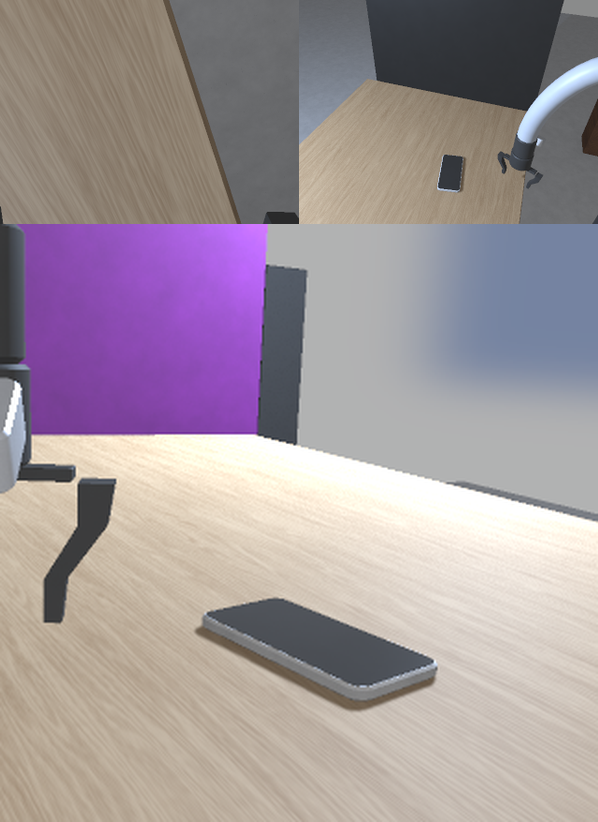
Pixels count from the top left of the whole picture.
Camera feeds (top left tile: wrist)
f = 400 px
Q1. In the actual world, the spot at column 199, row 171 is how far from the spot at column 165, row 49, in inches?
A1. about 2.2 inches

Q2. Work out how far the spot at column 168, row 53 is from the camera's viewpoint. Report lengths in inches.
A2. about 5.4 inches

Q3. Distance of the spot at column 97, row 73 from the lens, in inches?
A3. about 5.5 inches

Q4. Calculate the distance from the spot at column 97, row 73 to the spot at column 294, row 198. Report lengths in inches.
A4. about 51.0 inches

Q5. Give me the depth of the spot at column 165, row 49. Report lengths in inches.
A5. about 5.4 inches

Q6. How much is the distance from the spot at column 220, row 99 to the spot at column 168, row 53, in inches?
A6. about 39.1 inches

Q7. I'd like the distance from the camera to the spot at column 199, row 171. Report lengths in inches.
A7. about 6.5 inches

